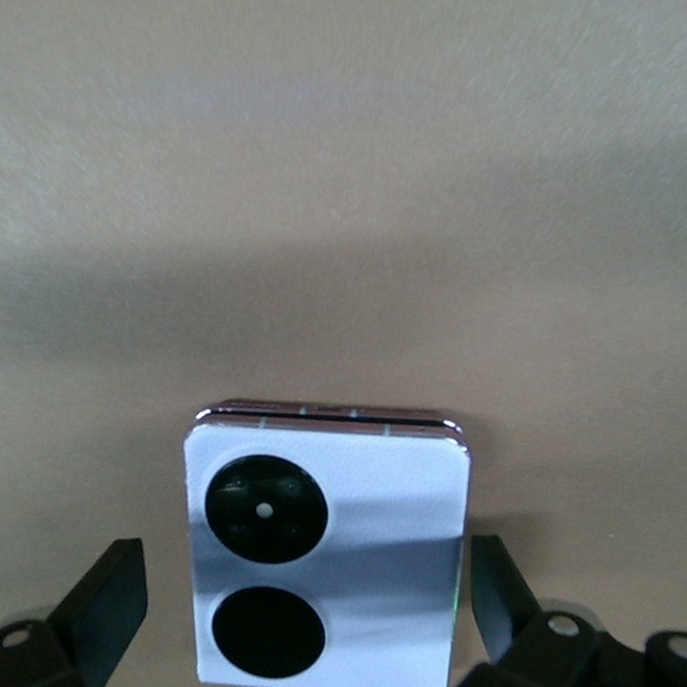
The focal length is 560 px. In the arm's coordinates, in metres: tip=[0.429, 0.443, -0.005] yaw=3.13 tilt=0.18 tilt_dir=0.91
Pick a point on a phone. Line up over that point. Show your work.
Phone: pixel (325, 560)
Spot straight below the gripper: (309, 547)
Error right in the image ≈ 0.007 m
Error up in the image ≈ 0.010 m (as if seen from straight overhead; perspective puts the point's pixel below the landing spot)
Image right, in the arm's axes = (cos(yaw), sin(yaw)) = (cos(3.13), sin(3.13)) = (-1.000, 0.012)
Image up, in the arm's axes = (-sin(yaw), cos(yaw)) = (-0.012, -1.000)
Move = error right * image right + error up * image up = 0.007 * (-1.000, 0.012) + 0.010 * (-0.012, -1.000) = (-0.007, -0.010) m
Goal = tip + move = (0.429, 0.443) + (-0.007, -0.010) = (0.422, 0.433) m
Distance to move = sqrt((-0.007)^2 + (-0.010)^2) = 0.012 m
Lined up already (within 0.02 m)? 0.012 < 0.02, so yes
